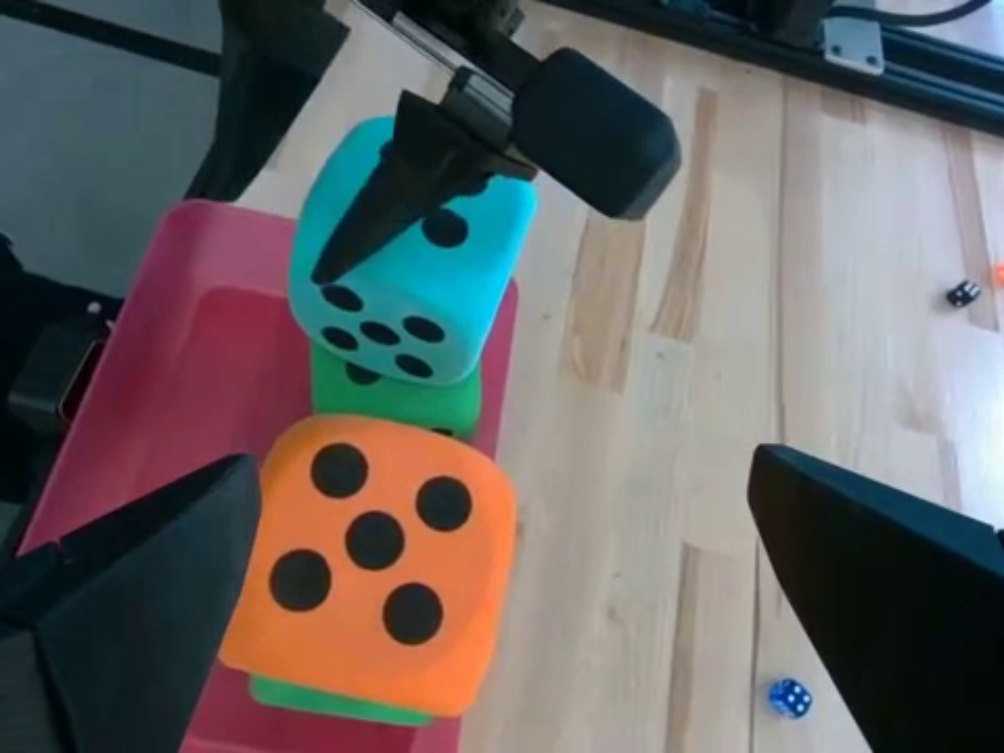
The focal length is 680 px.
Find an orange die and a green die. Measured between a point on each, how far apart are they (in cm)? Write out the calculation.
Orange die: at (373, 592), depth ~ 19.0 cm
Green die: at (350, 390), depth ~ 30.1 cm
Offset across the image ~ 5.9 cm
Depth offset = 30.1 - 19.0 = 11.1 cm
Straight-line distance = sqrt(offset across the image**2 + depth offset**2) = sqrt(5.9**2 + 11.1**2) = 12.6 cm
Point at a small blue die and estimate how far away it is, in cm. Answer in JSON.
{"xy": [787, 697], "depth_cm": 34.4}
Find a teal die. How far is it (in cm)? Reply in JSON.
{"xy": [402, 316], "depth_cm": 25.2}
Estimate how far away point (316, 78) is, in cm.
23.0
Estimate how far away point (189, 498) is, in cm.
8.7
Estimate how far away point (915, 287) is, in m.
0.48
